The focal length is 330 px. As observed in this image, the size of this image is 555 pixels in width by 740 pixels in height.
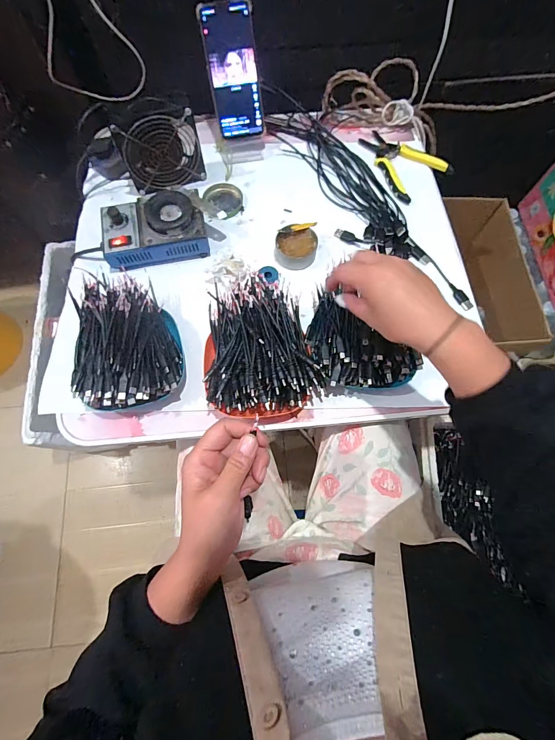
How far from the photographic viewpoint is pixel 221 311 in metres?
0.44

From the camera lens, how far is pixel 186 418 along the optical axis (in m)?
0.44

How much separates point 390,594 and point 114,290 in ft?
1.49

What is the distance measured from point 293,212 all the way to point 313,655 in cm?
55.9

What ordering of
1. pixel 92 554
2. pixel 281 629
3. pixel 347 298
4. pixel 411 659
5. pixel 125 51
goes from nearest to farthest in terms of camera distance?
pixel 411 659 < pixel 281 629 < pixel 347 298 < pixel 125 51 < pixel 92 554

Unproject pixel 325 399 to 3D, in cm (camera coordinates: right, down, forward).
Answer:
(6.4, 4.0, 44.7)

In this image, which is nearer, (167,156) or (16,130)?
(167,156)

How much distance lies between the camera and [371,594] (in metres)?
0.27

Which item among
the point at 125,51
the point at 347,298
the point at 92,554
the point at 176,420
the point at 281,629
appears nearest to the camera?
the point at 281,629

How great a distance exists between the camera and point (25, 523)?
3.016 ft

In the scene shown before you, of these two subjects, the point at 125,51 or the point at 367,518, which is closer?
the point at 367,518

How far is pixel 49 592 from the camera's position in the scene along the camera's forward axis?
32.47 inches

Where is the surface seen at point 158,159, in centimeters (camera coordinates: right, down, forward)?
(-18.6, -32.8, 52.1)

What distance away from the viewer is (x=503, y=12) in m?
0.53

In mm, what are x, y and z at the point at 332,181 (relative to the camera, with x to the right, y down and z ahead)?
(95, -324, 576)

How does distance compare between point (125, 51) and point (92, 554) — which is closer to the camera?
point (125, 51)

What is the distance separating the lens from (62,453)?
0.94m

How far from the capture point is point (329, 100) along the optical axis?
607 millimetres

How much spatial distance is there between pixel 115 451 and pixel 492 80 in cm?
114.5

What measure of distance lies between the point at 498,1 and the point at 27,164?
0.85 meters

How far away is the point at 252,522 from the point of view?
46.9cm

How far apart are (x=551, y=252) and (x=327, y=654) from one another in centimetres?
97.5

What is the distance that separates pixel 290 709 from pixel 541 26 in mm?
926
